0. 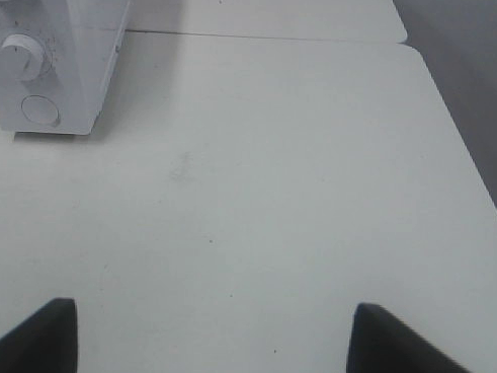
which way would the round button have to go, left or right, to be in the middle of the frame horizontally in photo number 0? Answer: right
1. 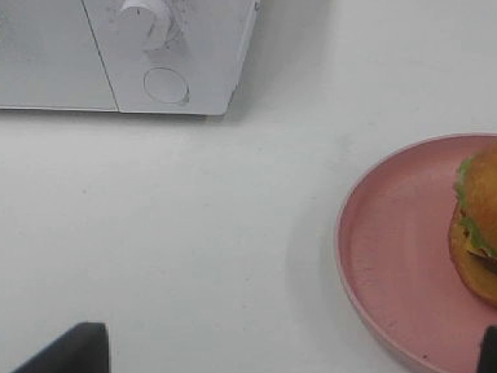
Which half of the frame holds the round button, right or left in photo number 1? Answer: left
